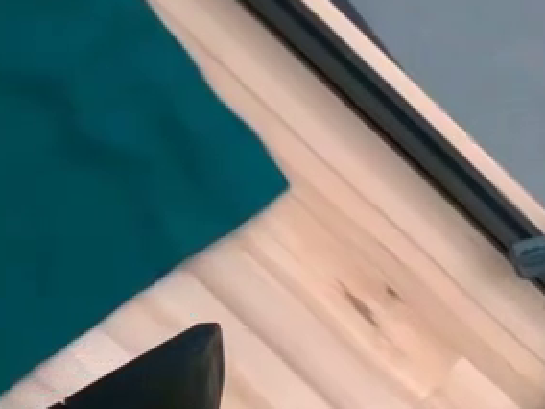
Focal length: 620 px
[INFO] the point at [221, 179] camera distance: 0.352 m
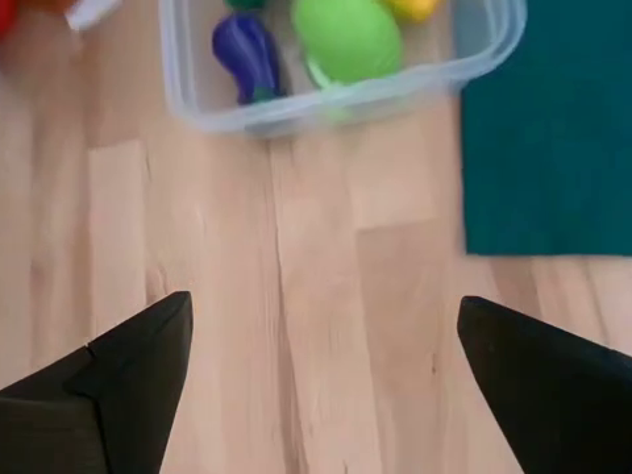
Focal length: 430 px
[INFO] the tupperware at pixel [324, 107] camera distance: 0.206 m
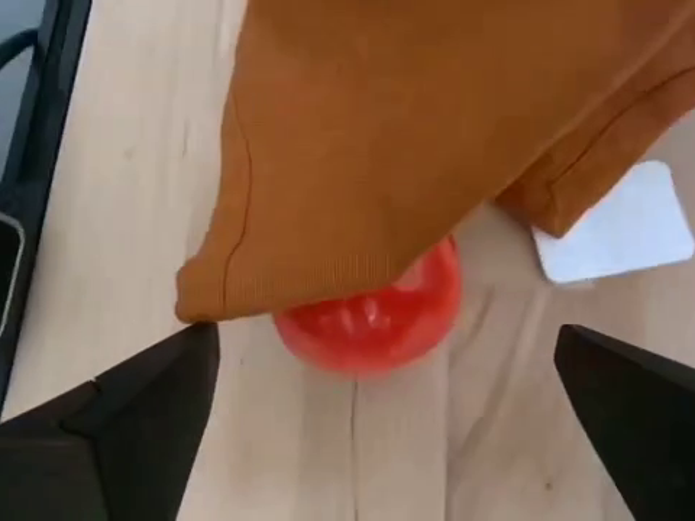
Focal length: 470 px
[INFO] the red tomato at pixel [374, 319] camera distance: 0.112 m
